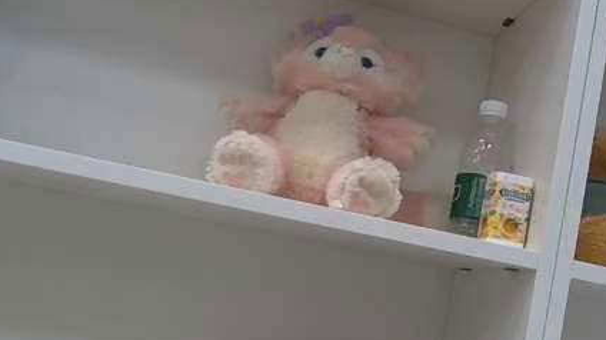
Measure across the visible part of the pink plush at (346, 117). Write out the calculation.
Physical span ≈ 21.8 cm
Edge pixels: (248, 97), (431, 135)
Apparent span = √((431 − 248)² + (135 − 97)²) = 187 px
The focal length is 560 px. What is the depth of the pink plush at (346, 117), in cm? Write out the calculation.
Distance = focal length × physical span / apparent span = 560 × 21.8 / 187 = 65.3 cm
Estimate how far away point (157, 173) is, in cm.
49.7
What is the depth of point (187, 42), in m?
0.74
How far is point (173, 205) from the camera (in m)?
0.59
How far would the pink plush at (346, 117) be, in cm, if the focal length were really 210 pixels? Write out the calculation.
Distance = focal length × physical span / apparent span = 210 × 21.8 / 187 = 24.5 cm
